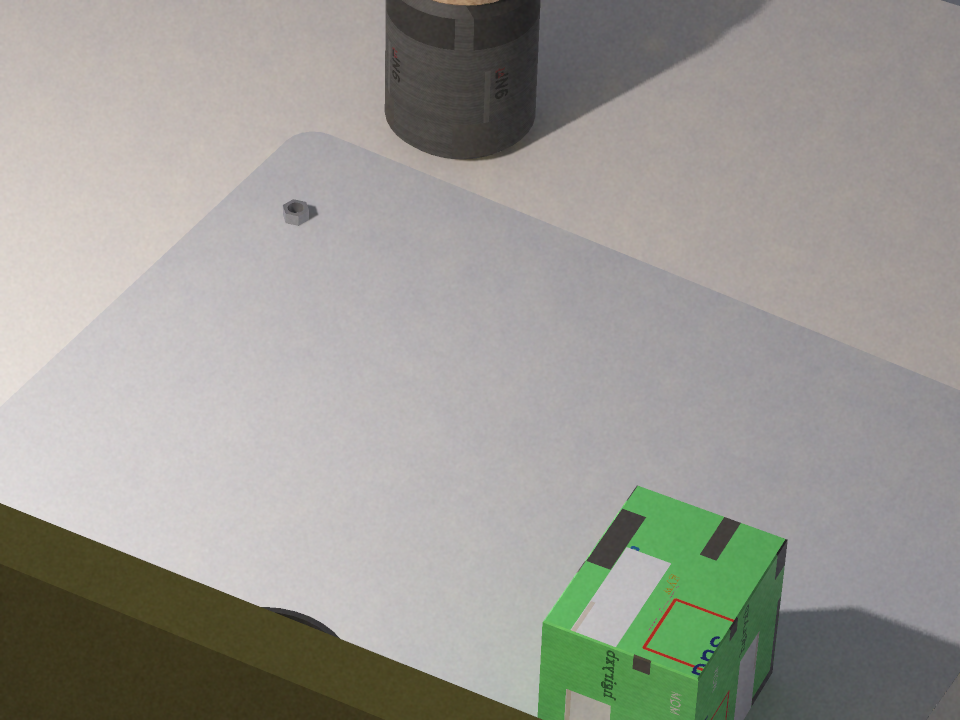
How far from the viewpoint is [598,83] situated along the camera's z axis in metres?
2.007

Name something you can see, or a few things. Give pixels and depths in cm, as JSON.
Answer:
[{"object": "box", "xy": [664, 618], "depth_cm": 157.1}]

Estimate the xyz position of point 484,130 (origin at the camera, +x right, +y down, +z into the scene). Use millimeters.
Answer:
(2, -124, 1935)

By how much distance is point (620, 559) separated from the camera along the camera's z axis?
62.91 inches

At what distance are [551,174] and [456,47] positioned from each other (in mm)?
97

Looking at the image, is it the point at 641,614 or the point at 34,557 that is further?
the point at 641,614

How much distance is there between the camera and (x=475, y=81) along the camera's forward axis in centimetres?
191.1

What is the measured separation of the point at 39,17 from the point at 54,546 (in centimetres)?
109.6

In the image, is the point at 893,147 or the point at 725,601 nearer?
the point at 725,601

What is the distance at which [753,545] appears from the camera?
160.7cm

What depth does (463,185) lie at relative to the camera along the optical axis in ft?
6.353

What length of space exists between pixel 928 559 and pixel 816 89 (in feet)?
1.230

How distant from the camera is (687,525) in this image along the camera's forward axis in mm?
1615

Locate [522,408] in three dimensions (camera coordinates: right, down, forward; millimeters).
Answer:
(21, 24, 1803)

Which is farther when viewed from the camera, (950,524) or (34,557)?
(950,524)

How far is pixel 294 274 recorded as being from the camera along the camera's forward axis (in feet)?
6.155

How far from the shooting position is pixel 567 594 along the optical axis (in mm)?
1581

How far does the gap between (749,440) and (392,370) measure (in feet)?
0.610
